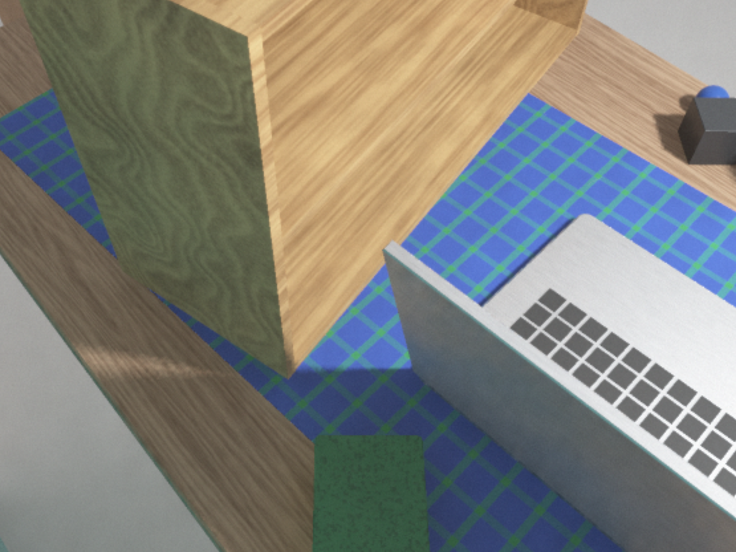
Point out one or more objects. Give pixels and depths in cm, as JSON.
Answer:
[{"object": "laptop", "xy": [673, 388], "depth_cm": 59.5}, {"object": "cube", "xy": [715, 132], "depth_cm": 71.1}]

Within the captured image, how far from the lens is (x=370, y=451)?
1.754 feet

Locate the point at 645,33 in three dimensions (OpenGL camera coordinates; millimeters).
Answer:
(737, 646, -2160)

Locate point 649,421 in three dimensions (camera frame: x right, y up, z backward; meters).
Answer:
(0.198, -0.102, -0.579)

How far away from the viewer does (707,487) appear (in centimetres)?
35.5

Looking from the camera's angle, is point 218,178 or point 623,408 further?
point 623,408

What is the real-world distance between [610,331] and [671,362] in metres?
0.048

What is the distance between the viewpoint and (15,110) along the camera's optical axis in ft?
2.519

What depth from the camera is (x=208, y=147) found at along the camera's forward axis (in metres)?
0.434

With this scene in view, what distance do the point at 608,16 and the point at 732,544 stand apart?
2065 mm

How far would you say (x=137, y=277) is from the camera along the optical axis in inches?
25.53

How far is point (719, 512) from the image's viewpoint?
355 millimetres

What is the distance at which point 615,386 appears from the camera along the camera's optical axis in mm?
596

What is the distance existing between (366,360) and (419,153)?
21.7 cm

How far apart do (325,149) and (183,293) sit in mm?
175

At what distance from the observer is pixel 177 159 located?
0.465 meters

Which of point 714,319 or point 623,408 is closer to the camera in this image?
point 623,408
